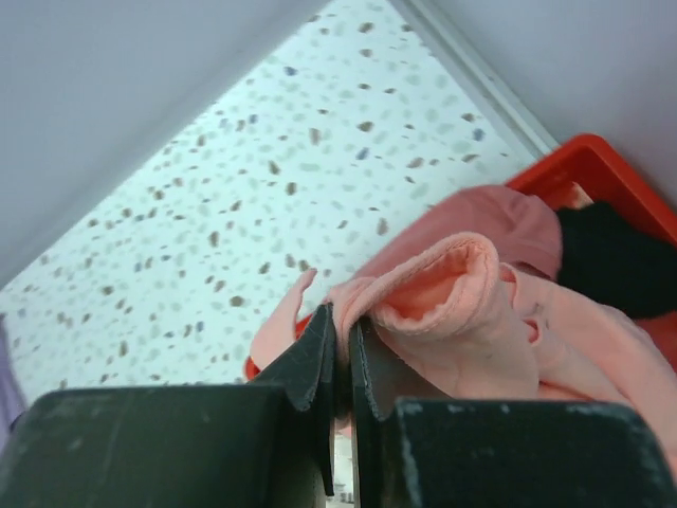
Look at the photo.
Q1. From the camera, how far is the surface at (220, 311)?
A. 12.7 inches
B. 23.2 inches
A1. B. 23.2 inches

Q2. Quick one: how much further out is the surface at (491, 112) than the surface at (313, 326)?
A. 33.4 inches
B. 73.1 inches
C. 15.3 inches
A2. C. 15.3 inches

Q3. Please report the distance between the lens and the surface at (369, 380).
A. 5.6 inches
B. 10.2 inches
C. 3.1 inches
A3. C. 3.1 inches

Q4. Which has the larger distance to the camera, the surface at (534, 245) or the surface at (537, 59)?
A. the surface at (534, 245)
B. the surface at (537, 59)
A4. B. the surface at (537, 59)

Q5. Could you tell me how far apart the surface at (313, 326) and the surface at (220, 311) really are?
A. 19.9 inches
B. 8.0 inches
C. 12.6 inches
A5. A. 19.9 inches

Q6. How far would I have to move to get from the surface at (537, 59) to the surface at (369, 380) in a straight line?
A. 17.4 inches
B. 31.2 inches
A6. A. 17.4 inches

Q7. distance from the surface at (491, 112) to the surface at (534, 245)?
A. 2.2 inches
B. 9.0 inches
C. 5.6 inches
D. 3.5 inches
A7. B. 9.0 inches

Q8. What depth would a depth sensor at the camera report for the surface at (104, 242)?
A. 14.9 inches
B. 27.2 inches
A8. B. 27.2 inches

